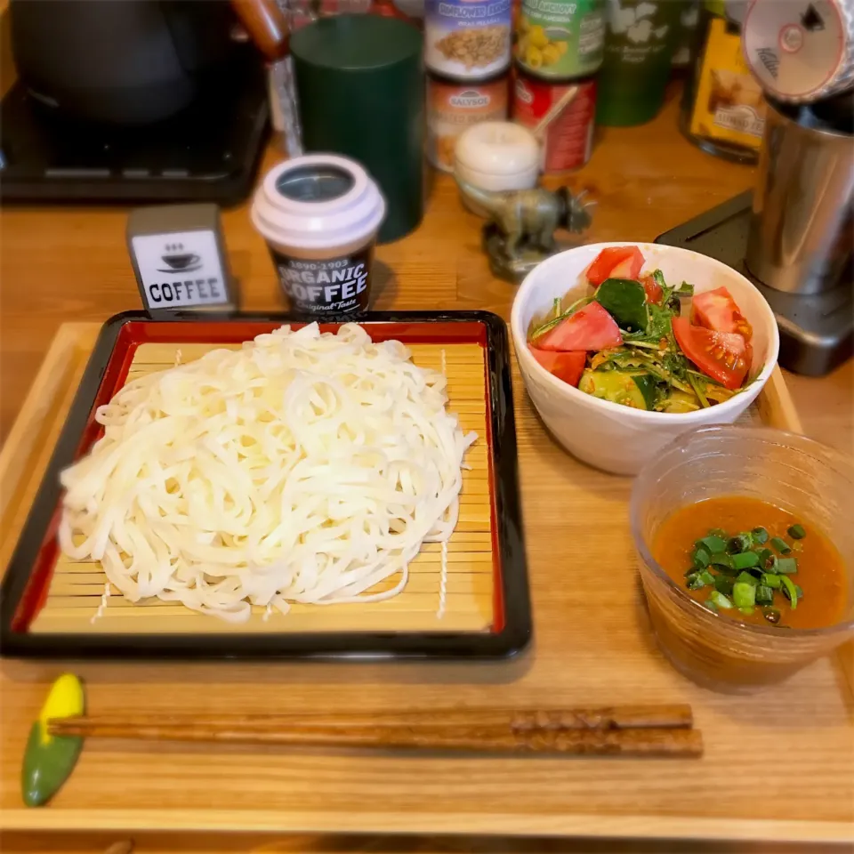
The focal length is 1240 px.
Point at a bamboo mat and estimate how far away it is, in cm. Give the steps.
Pixel: (410, 610)
Endpoints: (33, 621), (488, 503)
Apparent size = √((488 − 33)² + (621 − 503)²) = 470 px
Actual size ≈ 18.3 cm
Distance from the camera = focal length × actual size / apparent size = 1240 × 18.3 / 470 = 48.3 cm
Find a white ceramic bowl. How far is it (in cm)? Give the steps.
Pixel: (615, 420)
Endpoints: (532, 396), (769, 308)
Apparent size = √((769 − 532)² + (396 − 308)²) = 253 px
Actual size ≈ 10.4 cm
Distance from the camera = focal length × actual size / apparent size = 1240 × 10.4 / 253 = 51.0 cm
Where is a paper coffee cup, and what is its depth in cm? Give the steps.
Pixel: (320, 232)
Endpoints: (308, 156), (334, 314)
Apparent size = √((334 − 308)² + (314 − 156)²) = 160 px
Actual size ≈ 7.4 cm
Distance from the camera = focal length × actual size / apparent size = 1240 × 7.4 / 160 = 57.4 cm
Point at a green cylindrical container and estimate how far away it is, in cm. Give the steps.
Pixel: (367, 104)
Endpoints: (335, 17), (410, 230)
Apparent size = √((410 − 335)² + (230 − 17)²) = 226 px
Actual size ≈ 11.3 cm
Distance from the camera = focal length × actual size / apparent size = 1240 × 11.3 / 226 = 62.0 cm
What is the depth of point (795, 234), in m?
0.575
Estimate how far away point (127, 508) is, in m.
0.488
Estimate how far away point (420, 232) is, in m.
0.685
